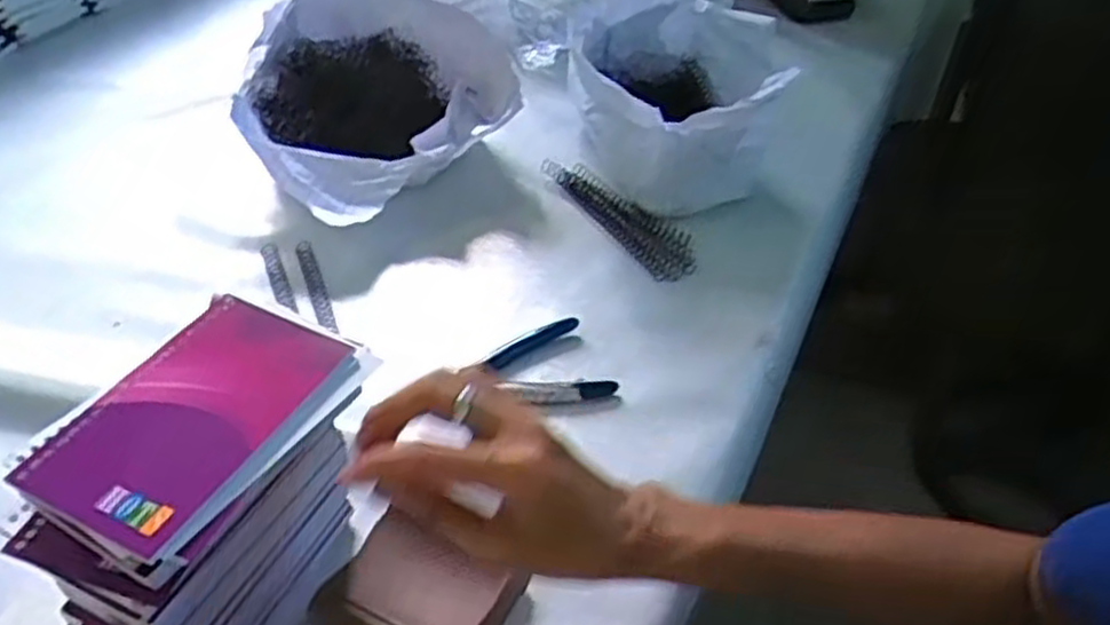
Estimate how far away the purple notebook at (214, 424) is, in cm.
37.9
